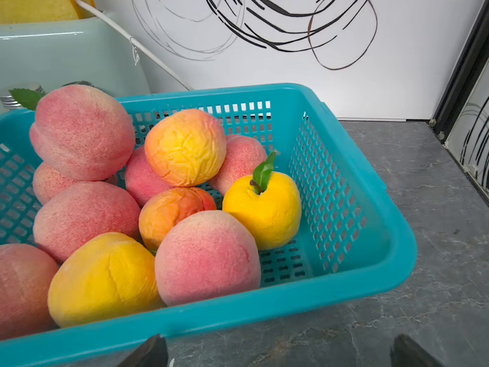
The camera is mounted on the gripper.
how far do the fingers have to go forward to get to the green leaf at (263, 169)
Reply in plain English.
5.8 inches or so.
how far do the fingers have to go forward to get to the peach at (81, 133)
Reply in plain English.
5.2 inches or so.
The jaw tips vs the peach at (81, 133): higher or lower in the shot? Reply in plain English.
In the shot, the jaw tips appear lower than the peach at (81, 133).
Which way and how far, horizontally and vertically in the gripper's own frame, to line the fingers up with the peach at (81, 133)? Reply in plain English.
In gripper coordinates, pointing the fingers straight at the peach at (81, 133) calls for a shift of 6.7 inches left and 1.5 inches up.
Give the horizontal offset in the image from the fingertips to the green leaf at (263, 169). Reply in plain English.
Roughly 0.7 inches left for the green leaf at (263, 169).
